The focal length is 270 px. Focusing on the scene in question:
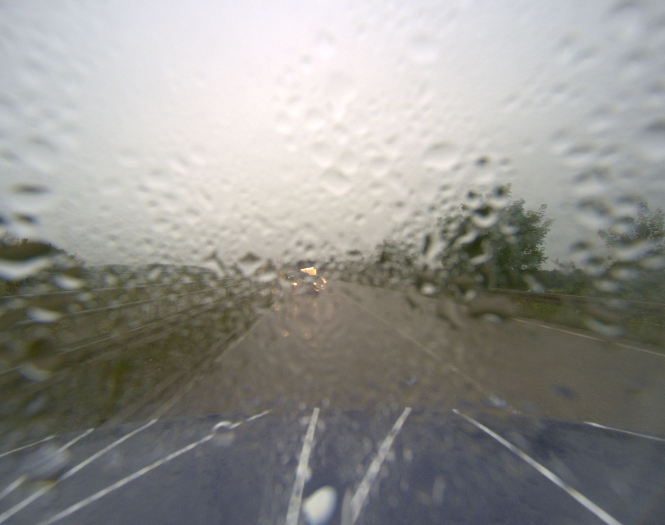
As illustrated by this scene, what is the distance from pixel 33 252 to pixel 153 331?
3467 centimetres

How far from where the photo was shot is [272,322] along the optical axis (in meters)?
8.59

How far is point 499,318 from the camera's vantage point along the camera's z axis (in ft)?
28.9

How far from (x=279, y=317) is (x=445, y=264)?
1283 centimetres

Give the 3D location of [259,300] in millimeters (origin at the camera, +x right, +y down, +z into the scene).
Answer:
(-3594, 1873, 12816)

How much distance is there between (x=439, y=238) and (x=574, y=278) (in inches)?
280

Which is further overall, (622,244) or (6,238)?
(6,238)

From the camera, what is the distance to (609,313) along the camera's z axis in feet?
21.1

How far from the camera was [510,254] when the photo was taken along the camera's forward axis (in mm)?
14090

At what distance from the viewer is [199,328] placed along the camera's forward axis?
18.5 ft

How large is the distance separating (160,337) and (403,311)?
827cm

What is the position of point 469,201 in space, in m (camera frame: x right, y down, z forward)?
(7.97, -3.52, 16.49)

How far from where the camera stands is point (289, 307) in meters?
12.1

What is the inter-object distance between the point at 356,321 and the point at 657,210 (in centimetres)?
1172

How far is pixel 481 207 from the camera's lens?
51.2 feet

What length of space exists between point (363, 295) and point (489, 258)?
723 cm

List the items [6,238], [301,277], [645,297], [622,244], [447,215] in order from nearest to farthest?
[645,297], [622,244], [447,215], [301,277], [6,238]

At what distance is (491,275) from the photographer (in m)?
16.0

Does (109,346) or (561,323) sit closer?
(109,346)

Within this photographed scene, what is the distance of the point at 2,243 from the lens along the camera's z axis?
22050 mm

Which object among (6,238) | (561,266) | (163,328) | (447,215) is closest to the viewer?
(163,328)

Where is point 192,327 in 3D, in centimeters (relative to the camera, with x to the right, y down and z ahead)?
(-287, 133, 530)

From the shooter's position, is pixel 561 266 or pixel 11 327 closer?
pixel 11 327
